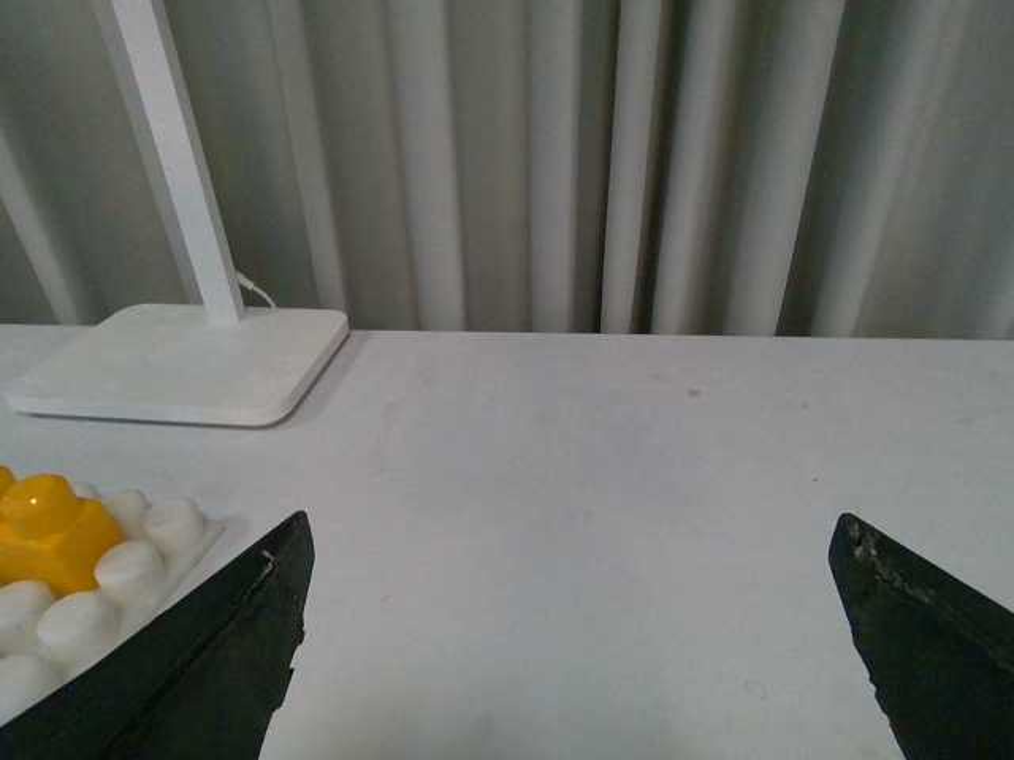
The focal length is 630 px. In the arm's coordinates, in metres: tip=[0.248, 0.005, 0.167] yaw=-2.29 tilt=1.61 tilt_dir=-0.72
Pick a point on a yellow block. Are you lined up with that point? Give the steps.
Yellow block: pixel (48, 528)
Where the gripper would land, going straight down: below the image
Gap right in the image ~ -0.201 m
Gap up in the image ~ 0.122 m
Image right, in the arm's axes = (cos(yaw), sin(yaw)) = (cos(-2.29), sin(-2.29)) = (-0.659, -0.752)
Image up, in the arm's axes = (-sin(yaw), cos(yaw)) = (0.752, -0.659)
Move = gap right * image right + gap up * image up = -0.201 * (-0.659, -0.752) + 0.122 * (0.752, -0.659) = (0.224, 0.071) m
Goal = tip + move = (0.248, 0.005) + (0.224, 0.071) = (0.472, 0.076) m
Length of the move = sqrt(0.224**2 + 0.071**2) = 0.235 m
Lined up (within 0.02 m)? 0.235 >= 0.02, so no
